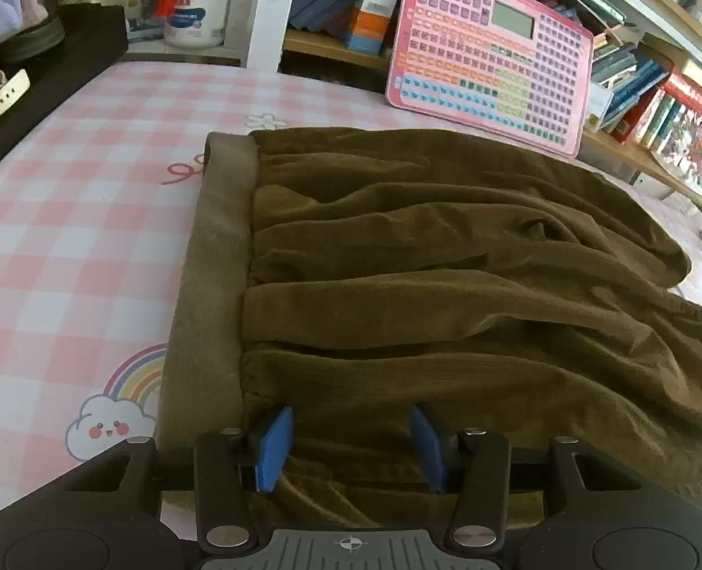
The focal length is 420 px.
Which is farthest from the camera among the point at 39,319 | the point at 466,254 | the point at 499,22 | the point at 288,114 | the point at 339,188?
the point at 499,22

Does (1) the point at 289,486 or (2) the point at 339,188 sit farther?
(2) the point at 339,188

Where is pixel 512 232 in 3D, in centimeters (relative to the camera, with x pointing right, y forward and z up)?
(9.9, 24.4, 3.3)

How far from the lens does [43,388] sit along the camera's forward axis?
0.473 feet

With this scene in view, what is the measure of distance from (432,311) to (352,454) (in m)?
0.067

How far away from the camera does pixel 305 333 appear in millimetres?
165

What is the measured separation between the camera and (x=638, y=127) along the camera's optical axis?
0.614 m

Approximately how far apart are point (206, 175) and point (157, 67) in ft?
1.042

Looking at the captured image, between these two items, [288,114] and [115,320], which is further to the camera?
[288,114]

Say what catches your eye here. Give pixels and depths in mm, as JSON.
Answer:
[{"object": "pink checked tablecloth", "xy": [42, 239], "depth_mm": 200}]

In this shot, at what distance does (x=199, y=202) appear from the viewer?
0.203 meters

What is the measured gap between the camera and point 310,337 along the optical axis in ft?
0.540

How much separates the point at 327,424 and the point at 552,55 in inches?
23.16

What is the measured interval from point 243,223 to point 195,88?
0.276m

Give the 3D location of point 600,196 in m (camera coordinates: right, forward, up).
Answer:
(0.251, 0.366, 0.093)

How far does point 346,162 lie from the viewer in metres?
0.264

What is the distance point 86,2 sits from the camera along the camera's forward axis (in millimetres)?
391

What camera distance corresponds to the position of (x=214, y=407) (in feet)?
0.415
